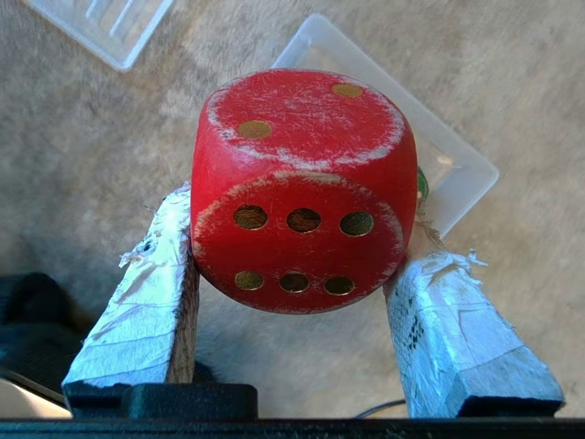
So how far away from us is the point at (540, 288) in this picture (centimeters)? 57.7
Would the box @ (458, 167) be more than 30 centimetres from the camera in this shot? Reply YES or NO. YES
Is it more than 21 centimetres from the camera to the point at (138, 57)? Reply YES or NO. YES
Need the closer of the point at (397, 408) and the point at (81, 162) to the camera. point at (81, 162)
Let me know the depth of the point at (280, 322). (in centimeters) 55.5
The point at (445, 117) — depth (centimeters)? 49.4
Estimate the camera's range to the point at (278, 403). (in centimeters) 60.1
